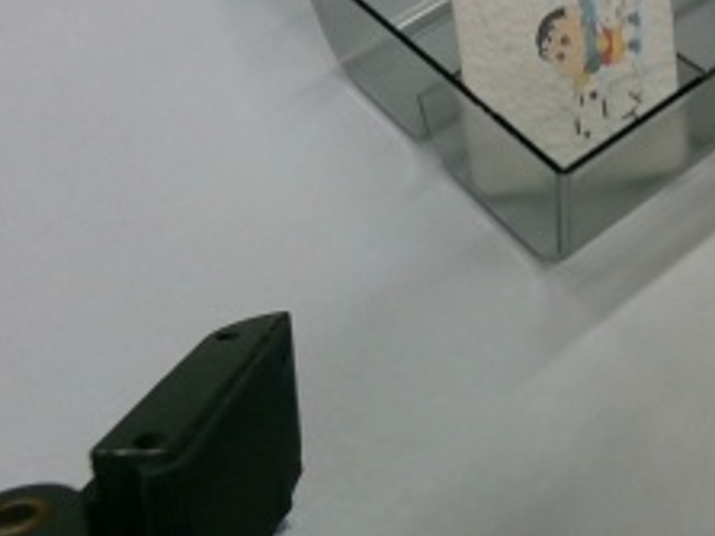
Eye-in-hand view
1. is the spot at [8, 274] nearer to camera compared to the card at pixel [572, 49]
no
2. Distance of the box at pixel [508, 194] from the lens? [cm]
It's about 17.9 cm away.
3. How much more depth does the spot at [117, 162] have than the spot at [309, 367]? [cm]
6.3 cm.
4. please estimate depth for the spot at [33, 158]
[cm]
Close to 26.4 cm.
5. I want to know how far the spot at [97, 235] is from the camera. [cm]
Close to 23.5 cm.
